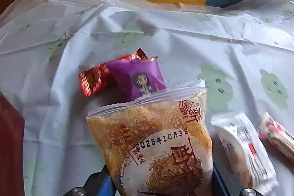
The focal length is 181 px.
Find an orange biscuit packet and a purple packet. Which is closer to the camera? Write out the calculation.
Orange biscuit packet: pixel (159, 157), depth ≈ 9.1 cm
Purple packet: pixel (139, 78), depth ≈ 16.3 cm
Depths: 9.1 < 16.3
Closer to the camera: orange biscuit packet
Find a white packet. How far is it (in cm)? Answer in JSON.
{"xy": [245, 152], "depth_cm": 14.4}
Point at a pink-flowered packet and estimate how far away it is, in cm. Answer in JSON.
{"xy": [283, 142], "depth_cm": 15.6}
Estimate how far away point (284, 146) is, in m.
0.16
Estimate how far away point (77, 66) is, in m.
0.21
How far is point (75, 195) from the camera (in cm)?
7.0
